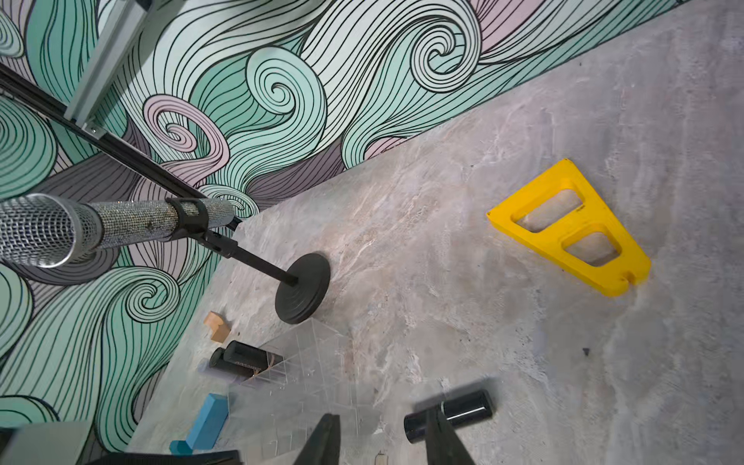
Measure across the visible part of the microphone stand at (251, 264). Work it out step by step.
Real span ≈ 18.8 cm
Edge pixels: (175, 230), (323, 297)
Span in pixels = √((323 − 175)² + (297 − 230)²) = 162 px
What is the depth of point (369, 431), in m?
0.26
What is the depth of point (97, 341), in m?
0.52
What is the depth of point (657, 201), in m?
0.20
